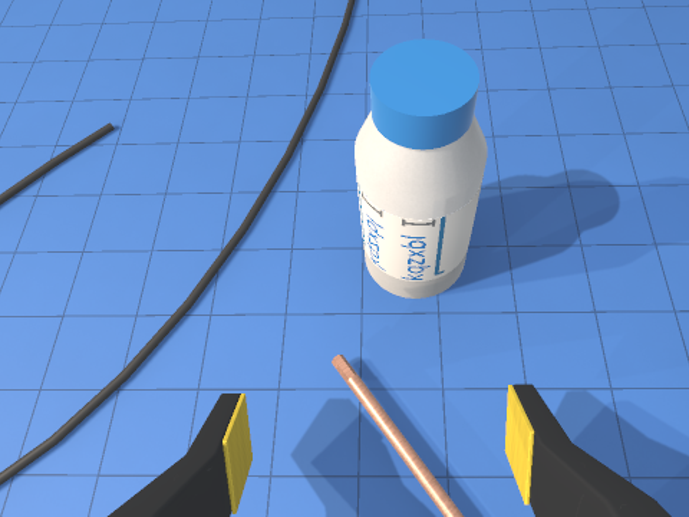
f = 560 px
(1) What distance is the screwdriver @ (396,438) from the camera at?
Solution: 7.4 inches.
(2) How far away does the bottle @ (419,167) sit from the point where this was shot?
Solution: Maybe 6.3 inches.
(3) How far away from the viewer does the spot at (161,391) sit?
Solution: Maybe 8.4 inches.
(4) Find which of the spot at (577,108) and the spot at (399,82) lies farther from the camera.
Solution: The spot at (577,108) is further.
